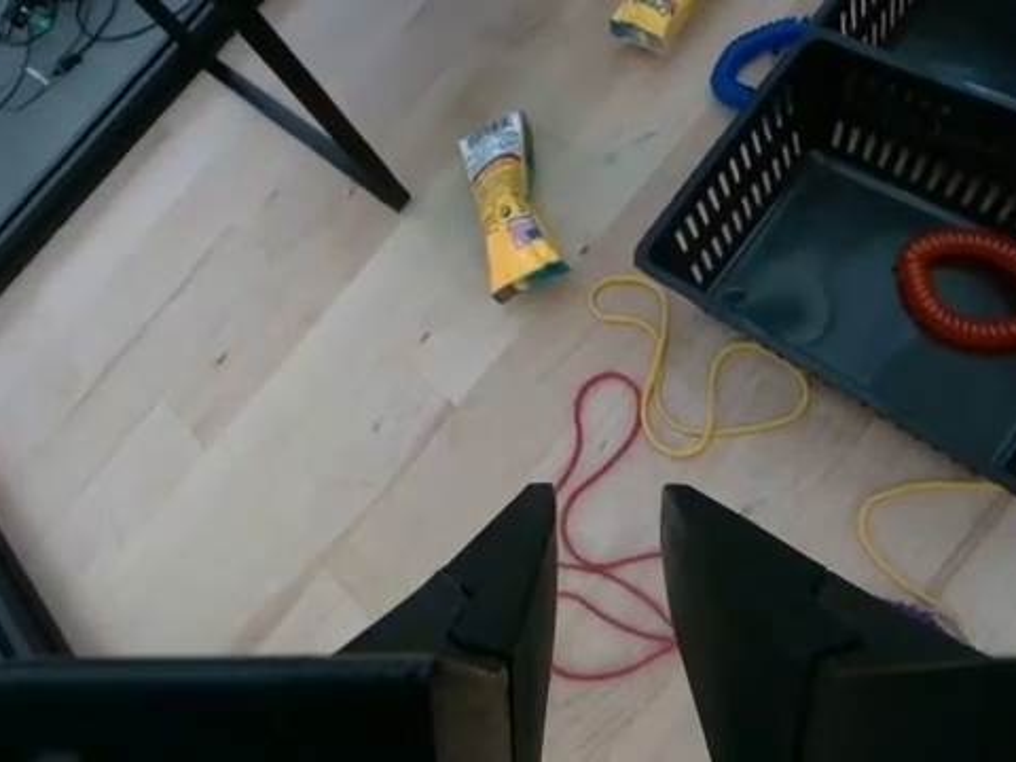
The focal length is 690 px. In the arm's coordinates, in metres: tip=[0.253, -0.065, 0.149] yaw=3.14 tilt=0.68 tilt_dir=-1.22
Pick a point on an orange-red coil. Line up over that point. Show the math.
Orange-red coil: pixel (978, 286)
Going straight down, the gripper lands at: (687, 552)
Error right in the image ≈ 0.114 m
Error up in the image ≈ 0.094 m
Image right, in the arm's axes = (cos(yaw), sin(yaw)) = (cos(3.14), sin(3.14)) = (-1.000, 0.002)
Image up, in the arm's axes = (-sin(yaw), cos(yaw)) = (-0.002, -1.000)
Move = error right × image right + error up × image up = 0.114 × (-1.000, 0.002) + 0.094 × (-0.002, -1.000) = (-0.114, -0.094) m
Goal = tip + move = (0.253, -0.065) + (-0.114, -0.094) = (0.139, -0.159) m
Length of the move = √((-0.114)² + (-0.094)²) = 0.148 m
Lined up to begin with (within 0.02 m)? 0.148 ≥ 0.02, so no
